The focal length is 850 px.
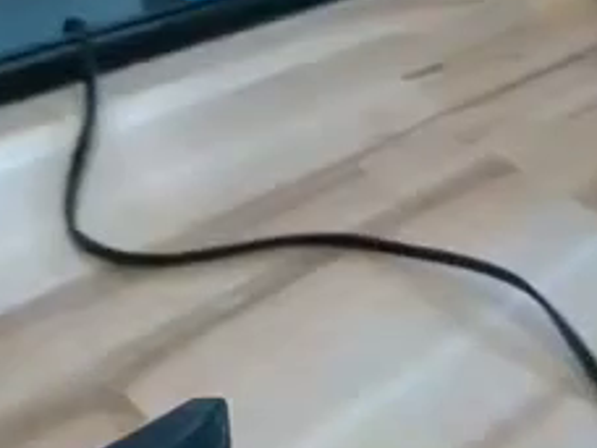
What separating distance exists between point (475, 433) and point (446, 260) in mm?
100

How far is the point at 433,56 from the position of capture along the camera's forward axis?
1.814ft

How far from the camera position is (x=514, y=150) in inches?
18.82

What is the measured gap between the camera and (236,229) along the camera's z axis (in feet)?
1.314

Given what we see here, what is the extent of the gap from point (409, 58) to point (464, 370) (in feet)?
0.861

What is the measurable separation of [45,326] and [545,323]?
0.211m

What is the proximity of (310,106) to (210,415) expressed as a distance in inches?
15.99

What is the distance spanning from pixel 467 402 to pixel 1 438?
0.568 ft

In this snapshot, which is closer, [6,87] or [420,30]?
[6,87]

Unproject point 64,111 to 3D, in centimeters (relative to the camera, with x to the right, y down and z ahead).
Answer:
(-12.1, -5.8, 45.9)

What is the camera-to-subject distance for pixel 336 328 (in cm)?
35.5

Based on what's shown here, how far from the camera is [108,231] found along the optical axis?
38.7 centimetres

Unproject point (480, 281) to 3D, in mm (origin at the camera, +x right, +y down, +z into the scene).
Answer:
(85, 27, 388)

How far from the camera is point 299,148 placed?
0.461 meters

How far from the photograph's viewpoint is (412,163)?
46.1 cm

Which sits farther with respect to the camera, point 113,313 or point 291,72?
point 291,72

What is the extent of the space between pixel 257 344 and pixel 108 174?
132mm

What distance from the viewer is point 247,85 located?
507 mm

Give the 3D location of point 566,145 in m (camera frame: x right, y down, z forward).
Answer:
(0.156, -0.045, 0.487)

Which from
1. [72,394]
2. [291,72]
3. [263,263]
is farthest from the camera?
[291,72]

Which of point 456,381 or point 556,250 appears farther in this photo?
point 556,250

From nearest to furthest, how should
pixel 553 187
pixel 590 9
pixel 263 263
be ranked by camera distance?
1. pixel 263 263
2. pixel 553 187
3. pixel 590 9

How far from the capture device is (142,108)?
47.4 cm
